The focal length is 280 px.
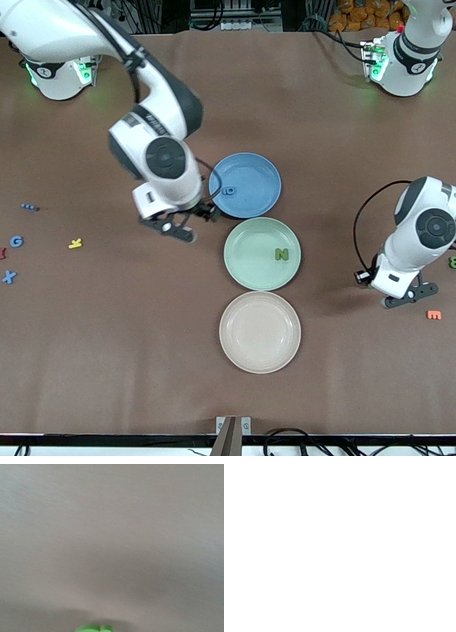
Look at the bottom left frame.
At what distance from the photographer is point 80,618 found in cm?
17.7

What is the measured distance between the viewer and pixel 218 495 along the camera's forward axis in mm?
175

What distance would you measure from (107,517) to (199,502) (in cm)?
5.8

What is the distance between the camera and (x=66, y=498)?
17.2cm

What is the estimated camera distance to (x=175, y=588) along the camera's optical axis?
178 mm

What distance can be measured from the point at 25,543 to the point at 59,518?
0.086 feet

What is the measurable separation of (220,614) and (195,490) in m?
0.082

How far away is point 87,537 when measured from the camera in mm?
174

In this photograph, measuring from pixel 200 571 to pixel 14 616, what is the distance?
0.404 feet

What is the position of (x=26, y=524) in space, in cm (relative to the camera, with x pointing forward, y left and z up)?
(17.2, 5.3, 1.5)

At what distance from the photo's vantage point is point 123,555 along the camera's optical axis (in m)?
0.175

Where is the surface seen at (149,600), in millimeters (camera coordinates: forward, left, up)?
(178, -24, -34)

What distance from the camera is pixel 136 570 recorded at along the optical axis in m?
0.176

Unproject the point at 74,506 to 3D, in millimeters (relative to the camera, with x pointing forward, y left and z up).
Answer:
(172, 23, 25)

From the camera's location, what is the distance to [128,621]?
0.178 m

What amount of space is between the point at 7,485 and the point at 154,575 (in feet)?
0.352

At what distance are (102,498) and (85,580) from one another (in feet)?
0.172

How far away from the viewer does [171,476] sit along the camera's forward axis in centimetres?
17.3
